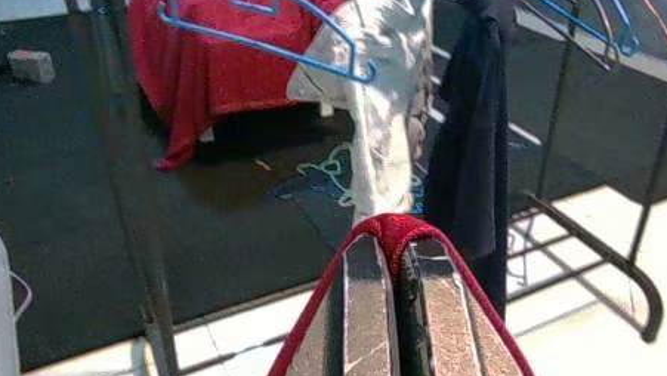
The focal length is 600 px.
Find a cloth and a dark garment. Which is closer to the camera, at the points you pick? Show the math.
Cloth: at (386, 25), depth ~ 72.0 cm
Dark garment: at (466, 184), depth ~ 80.3 cm
Depths: 72.0 < 80.3
Closer to the camera: cloth
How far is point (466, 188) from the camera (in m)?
0.81
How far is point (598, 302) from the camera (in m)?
1.42
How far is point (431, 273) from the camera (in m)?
0.09
